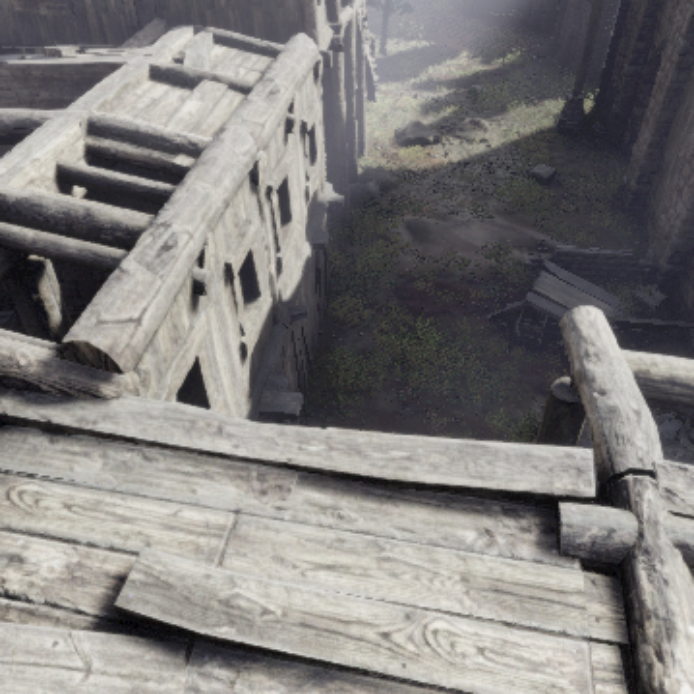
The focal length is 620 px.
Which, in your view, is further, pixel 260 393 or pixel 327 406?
pixel 327 406

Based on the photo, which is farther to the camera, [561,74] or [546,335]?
[561,74]

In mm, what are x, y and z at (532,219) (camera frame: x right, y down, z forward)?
(5374, -3652, 18842)

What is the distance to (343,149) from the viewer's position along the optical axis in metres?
16.5

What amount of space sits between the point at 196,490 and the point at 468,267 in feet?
43.9

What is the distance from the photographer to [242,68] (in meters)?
10.7

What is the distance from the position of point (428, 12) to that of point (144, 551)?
38.3 meters

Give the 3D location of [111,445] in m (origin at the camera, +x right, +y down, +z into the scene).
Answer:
(-1.69, 0.72, 4.28)

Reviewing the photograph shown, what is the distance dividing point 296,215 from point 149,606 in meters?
8.01

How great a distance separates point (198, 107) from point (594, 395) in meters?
6.94

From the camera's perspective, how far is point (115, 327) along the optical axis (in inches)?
184

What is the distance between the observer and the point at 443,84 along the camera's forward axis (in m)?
27.1

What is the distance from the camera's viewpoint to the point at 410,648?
3.15 meters

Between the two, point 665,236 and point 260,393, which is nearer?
point 260,393

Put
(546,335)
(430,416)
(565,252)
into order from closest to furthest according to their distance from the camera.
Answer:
(430,416) → (546,335) → (565,252)

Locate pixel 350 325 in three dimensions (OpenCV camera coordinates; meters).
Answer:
(0.05, -0.43, 14.16)

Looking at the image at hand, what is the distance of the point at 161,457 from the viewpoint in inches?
165

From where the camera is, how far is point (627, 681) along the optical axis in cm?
316

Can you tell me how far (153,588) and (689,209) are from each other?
14.6 metres

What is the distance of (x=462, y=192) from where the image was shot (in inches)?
792

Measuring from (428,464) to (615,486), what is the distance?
3.79 feet

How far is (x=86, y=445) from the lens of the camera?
14.0 feet

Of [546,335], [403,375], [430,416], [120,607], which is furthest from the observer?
[546,335]
